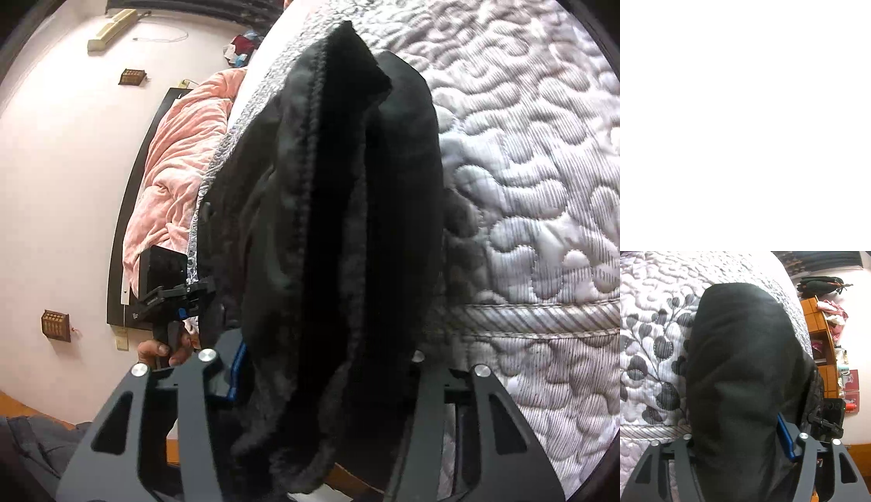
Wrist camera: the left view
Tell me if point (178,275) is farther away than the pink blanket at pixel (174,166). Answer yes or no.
No.
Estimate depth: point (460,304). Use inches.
4.0
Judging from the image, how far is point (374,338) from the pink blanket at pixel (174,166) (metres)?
1.105
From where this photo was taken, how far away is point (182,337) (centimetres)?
29.3
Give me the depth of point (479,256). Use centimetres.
9.5
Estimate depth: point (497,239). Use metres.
0.087
